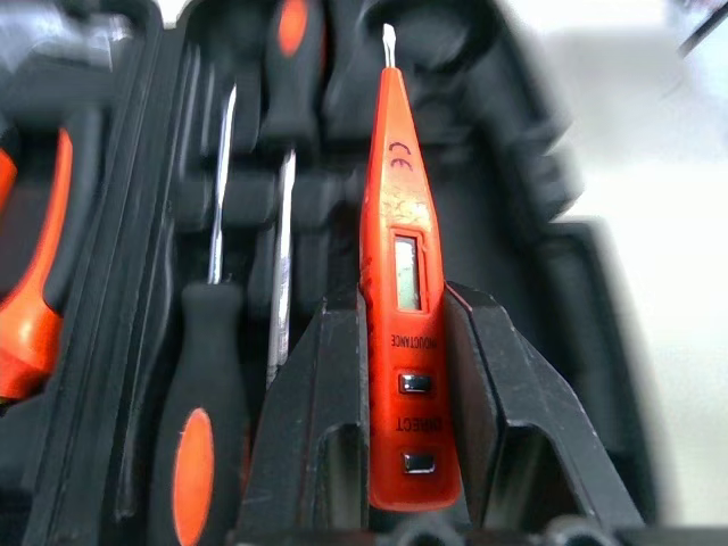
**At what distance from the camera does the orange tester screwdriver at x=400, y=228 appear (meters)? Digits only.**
0.095

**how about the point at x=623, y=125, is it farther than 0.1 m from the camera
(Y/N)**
Y

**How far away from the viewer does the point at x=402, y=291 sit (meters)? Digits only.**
0.088

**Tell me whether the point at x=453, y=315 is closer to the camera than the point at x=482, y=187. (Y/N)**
Y

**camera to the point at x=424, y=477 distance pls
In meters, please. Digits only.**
0.078

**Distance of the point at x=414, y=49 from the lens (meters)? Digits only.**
0.184

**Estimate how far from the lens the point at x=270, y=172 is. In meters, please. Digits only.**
0.155

